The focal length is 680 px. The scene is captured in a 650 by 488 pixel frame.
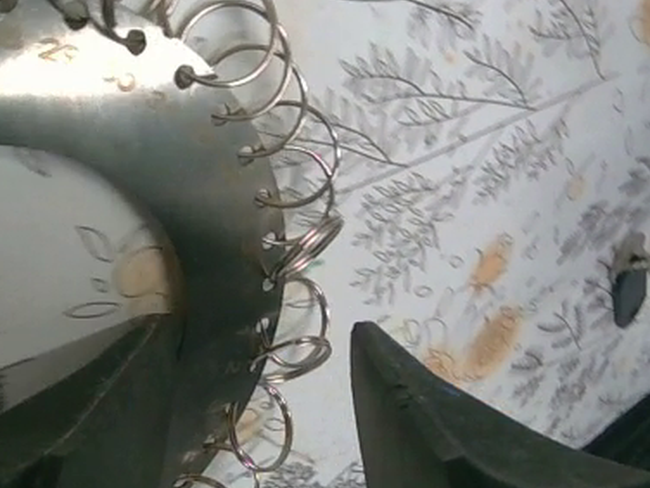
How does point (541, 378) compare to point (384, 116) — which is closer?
point (384, 116)

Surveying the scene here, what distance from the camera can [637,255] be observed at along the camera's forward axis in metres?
0.313

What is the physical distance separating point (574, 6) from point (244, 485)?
17.1 centimetres

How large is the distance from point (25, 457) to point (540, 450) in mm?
58

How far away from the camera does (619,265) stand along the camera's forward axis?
0.307m

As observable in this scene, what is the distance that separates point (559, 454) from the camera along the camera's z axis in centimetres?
7.8

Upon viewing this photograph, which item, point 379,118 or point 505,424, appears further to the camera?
point 379,118

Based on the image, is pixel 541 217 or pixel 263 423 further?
pixel 541 217

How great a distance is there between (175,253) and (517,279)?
0.148 m

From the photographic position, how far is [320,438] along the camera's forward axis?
206 millimetres

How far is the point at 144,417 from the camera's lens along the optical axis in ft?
0.380

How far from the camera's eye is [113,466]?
92 mm

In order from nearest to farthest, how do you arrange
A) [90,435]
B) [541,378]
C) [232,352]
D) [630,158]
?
[90,435] < [232,352] < [630,158] < [541,378]

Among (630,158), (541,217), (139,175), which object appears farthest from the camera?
(630,158)

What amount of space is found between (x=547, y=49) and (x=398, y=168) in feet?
0.213

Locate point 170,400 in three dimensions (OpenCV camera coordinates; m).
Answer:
(-0.034, 0.035, 0.148)

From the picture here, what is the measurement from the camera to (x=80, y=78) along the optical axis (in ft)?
0.363

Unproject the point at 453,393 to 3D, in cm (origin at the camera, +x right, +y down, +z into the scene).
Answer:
(1.9, 2.2, 10.1)

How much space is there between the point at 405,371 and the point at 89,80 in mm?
71

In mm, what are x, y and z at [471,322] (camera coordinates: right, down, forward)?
(50, 27, 240)

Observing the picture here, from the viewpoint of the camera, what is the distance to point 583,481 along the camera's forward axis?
66 millimetres

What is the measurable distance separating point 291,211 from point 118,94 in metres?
0.057

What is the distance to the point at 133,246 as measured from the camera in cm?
13.6
